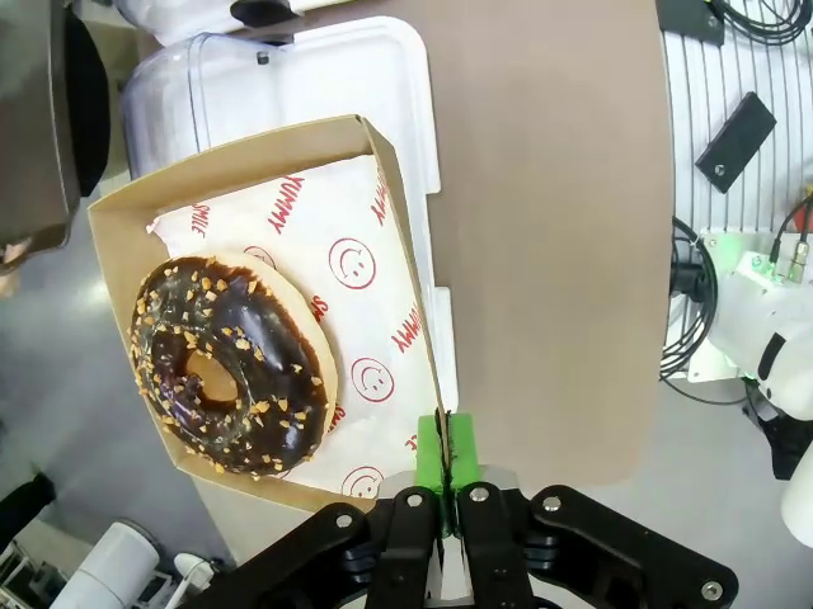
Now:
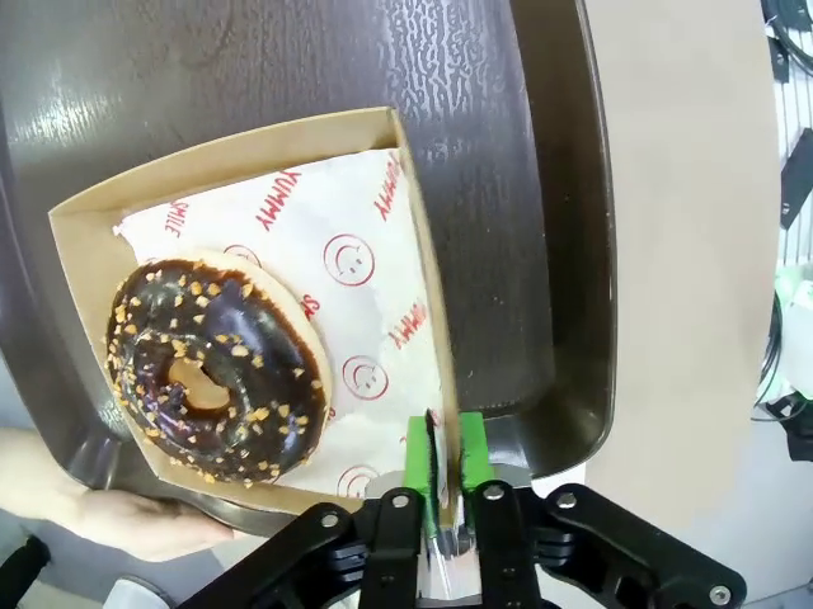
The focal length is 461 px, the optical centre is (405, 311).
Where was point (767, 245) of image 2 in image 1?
[658, 182]
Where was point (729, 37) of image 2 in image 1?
out of view
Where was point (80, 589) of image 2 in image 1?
[76, 529]
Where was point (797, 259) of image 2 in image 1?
[741, 227]
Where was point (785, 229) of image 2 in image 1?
[723, 192]
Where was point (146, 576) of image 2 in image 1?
[141, 521]
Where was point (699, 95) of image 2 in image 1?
[566, 36]
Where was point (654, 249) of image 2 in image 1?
[520, 173]
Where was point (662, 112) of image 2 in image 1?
[525, 51]
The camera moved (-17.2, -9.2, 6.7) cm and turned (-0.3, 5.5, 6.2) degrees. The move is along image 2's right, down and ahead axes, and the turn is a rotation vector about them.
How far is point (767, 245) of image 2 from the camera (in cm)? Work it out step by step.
In image 1: (658, 182)
Lens distortion: too large to triangulate
Depth ≈ 36.9 cm
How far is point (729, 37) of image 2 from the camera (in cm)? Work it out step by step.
In image 1: out of view, so can't triangulate
Depth ≈ 29.3 cm
